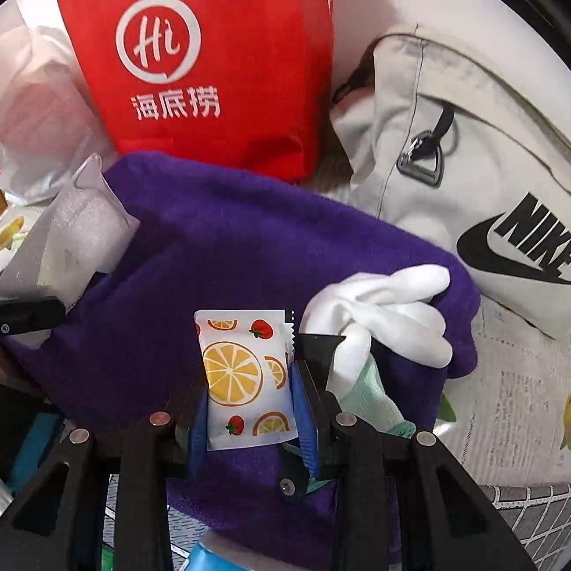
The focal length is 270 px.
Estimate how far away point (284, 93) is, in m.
0.15
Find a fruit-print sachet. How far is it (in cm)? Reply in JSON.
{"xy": [245, 378], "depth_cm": 10.6}
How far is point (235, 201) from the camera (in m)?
0.22
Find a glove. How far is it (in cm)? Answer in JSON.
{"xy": [388, 308], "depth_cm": 12.7}
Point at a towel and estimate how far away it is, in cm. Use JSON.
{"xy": [182, 281], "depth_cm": 19.3}
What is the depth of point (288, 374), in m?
0.11
